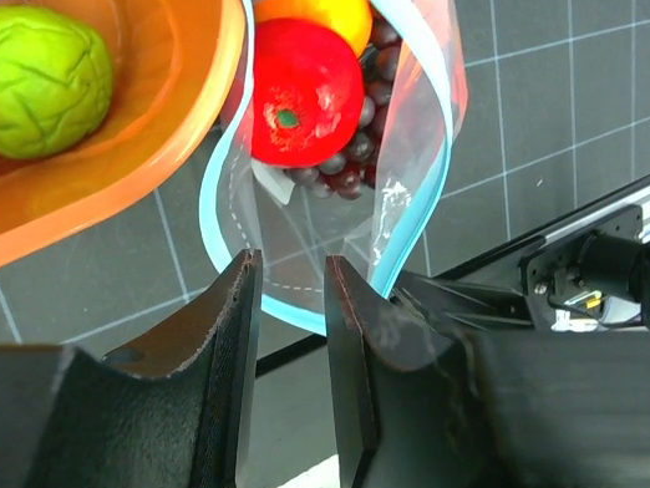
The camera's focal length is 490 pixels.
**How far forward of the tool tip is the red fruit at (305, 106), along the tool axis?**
102 mm.

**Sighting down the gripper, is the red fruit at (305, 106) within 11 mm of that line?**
No.

